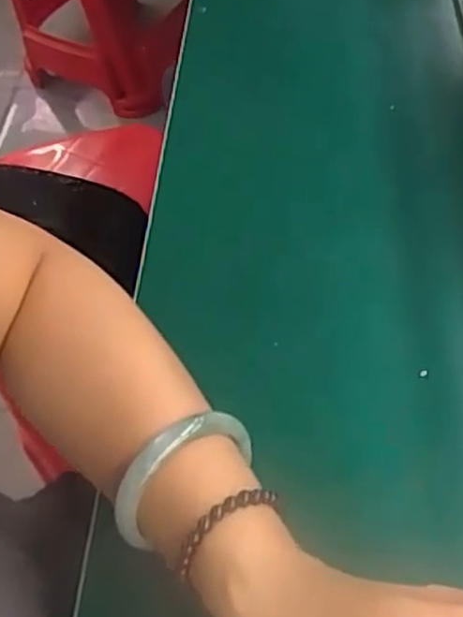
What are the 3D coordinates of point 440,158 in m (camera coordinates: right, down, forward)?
(0.149, -0.106, 0.481)

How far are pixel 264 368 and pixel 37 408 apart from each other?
17.9 centimetres

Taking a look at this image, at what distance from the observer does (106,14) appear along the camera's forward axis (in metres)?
1.525

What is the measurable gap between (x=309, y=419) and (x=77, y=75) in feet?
4.339

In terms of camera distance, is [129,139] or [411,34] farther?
[129,139]

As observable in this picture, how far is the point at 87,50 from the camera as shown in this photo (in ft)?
4.998

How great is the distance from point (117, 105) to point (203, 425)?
1.371m

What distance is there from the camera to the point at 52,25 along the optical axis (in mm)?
1613

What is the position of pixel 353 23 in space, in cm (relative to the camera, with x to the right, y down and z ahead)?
(10.6, -24.9, 58.0)

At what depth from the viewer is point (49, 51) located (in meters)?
1.585

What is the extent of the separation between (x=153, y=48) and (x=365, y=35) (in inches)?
42.82

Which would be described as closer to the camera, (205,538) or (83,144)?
(205,538)

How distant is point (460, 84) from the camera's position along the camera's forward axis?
49.9cm

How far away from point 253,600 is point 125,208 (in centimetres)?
63.3

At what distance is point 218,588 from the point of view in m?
0.284

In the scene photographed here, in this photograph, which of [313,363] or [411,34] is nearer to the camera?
[313,363]

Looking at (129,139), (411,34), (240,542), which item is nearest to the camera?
(240,542)

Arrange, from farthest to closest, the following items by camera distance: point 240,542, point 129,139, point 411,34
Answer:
point 129,139, point 411,34, point 240,542

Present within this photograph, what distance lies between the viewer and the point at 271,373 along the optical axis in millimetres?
497

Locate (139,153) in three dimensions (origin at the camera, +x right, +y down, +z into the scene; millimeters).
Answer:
(-123, -210, 948)

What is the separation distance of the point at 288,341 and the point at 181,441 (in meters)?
0.180

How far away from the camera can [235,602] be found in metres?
0.278

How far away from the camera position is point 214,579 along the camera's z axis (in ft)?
0.937
